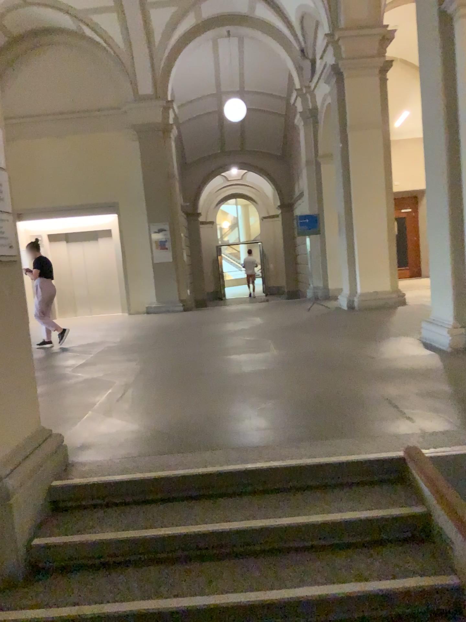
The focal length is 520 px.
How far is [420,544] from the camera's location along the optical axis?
227 cm

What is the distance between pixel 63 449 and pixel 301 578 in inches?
57.7

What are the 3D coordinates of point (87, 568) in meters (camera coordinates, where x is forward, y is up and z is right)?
(2.32, -1.16, -0.66)

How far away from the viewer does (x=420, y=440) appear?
110 inches

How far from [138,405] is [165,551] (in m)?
1.68

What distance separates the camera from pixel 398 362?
4668 mm

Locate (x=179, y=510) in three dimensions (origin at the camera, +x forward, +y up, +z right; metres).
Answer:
(2.49, -0.97, -0.26)

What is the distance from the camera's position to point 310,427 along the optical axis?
10.4 ft

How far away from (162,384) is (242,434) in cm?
159

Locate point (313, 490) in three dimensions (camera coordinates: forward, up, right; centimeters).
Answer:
(258, -91, 40)

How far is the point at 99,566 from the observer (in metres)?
2.33

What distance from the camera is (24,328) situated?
271 cm

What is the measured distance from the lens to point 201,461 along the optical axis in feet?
9.09

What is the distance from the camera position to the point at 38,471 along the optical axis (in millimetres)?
2521

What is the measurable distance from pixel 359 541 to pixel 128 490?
114 cm

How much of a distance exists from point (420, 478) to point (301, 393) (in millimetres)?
1684

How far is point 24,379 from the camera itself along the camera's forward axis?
2.64m
